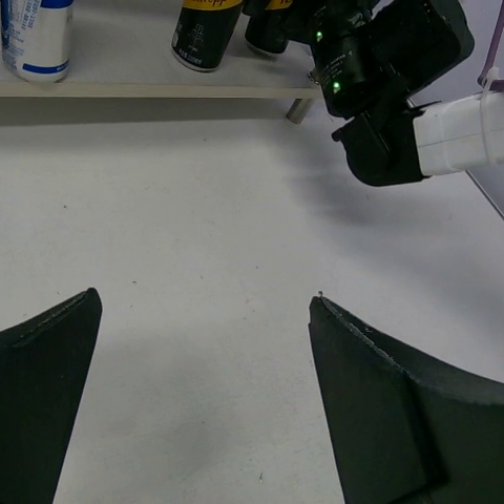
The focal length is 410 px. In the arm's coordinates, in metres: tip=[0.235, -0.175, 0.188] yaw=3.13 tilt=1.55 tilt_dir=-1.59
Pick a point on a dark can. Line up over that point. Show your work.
Dark can: at (265, 36)
Where the gripper would land: (115, 429)
Error right in the picture ≈ 0.085 m
Error up in the picture ≈ 0.435 m
Picture right, in the arm's axes = (cos(yaw), sin(yaw)) = (cos(3.13), sin(3.13)) = (-1.000, 0.012)
Picture up, in the arm's axes = (-sin(yaw), cos(yaw)) = (-0.012, -1.000)
Move = error right × picture right + error up × picture up = 0.085 × (-1.000, 0.012) + 0.435 × (-0.012, -1.000) = (-0.090, -0.434) m
Target = tip + move = (0.235, -0.175) + (-0.090, -0.434) = (0.145, -0.609) m
Length of the move = √((-0.090)² + (-0.434)²) = 0.443 m
Lined up to begin with (within 0.02 m)? 0.443 ≥ 0.02, so no
